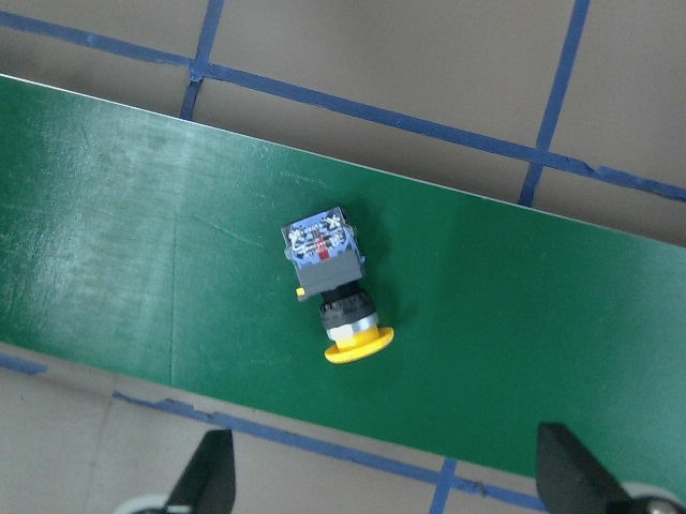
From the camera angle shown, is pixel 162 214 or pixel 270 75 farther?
pixel 270 75

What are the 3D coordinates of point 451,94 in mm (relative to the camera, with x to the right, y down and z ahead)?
(73, -111, 341)

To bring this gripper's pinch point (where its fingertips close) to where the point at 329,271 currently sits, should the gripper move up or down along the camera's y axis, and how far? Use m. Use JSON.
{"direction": "up", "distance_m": 0.050}

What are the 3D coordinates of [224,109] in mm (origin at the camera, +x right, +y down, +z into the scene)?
(-84, -102, 346)

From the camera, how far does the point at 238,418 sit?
0.36 m

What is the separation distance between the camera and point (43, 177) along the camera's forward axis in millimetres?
284

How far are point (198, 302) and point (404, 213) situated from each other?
12.8cm

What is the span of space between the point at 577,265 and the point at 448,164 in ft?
0.37

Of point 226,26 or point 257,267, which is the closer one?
point 257,267

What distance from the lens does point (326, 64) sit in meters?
0.34

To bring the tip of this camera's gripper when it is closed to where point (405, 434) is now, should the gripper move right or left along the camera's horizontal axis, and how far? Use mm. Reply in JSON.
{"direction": "right", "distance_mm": 23}

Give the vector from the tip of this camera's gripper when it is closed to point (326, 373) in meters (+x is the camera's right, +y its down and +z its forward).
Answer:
(-0.023, 0.009, 0.127)

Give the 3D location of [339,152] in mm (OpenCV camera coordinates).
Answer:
(-4, -73, 346)

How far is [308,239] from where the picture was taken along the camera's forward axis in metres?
0.26

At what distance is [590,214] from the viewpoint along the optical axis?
0.34 meters

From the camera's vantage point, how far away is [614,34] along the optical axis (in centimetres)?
33.6

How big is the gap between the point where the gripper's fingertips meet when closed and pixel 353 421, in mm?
133

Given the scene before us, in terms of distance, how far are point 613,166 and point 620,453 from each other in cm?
18.6

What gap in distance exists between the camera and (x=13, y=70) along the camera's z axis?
0.35m

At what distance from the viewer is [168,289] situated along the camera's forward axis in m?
0.29

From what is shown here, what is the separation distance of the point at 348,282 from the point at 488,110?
0.17 meters

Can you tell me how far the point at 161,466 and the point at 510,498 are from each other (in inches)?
10.15

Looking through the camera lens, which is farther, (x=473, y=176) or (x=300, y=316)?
(x=473, y=176)

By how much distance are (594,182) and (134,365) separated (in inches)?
12.60

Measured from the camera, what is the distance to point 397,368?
0.938 ft
